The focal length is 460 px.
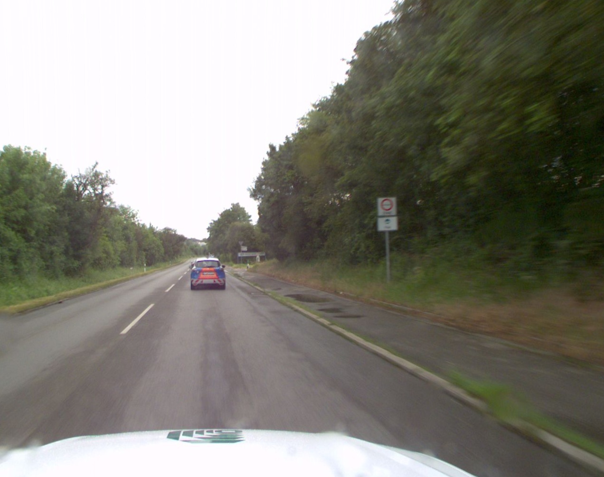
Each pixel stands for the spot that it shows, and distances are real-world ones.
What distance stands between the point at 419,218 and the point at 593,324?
32.9ft

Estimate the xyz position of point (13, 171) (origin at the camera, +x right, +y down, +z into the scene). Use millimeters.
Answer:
(-18526, -4377, 26481)

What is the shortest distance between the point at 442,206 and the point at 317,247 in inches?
480

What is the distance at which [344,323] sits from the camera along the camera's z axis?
9793 mm

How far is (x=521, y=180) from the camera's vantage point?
1120 cm

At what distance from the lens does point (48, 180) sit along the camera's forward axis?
105 feet

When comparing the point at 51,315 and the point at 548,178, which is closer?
the point at 548,178

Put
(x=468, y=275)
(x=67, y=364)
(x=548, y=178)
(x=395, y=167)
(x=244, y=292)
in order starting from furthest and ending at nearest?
1. (x=244, y=292)
2. (x=395, y=167)
3. (x=468, y=275)
4. (x=548, y=178)
5. (x=67, y=364)

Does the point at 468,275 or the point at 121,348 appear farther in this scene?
the point at 468,275

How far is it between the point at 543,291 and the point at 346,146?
30.9ft

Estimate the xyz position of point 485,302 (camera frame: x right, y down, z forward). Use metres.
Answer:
(3.36, 1.25, 9.91)

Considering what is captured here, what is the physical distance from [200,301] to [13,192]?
649 inches

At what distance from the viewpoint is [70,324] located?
408 inches

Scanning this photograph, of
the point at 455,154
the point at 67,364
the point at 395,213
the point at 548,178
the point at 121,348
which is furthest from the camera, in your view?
the point at 395,213

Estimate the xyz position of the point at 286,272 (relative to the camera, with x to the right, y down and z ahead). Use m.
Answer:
(-1.18, 2.08, 28.50)

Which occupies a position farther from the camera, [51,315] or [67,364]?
[51,315]

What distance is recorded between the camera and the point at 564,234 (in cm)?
989

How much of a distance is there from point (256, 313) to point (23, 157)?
21.6 meters

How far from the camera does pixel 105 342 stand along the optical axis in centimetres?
775

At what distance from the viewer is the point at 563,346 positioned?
7328 mm

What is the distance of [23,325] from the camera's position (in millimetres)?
10625

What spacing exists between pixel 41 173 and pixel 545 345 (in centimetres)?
3040

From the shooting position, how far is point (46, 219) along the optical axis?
25.2 metres
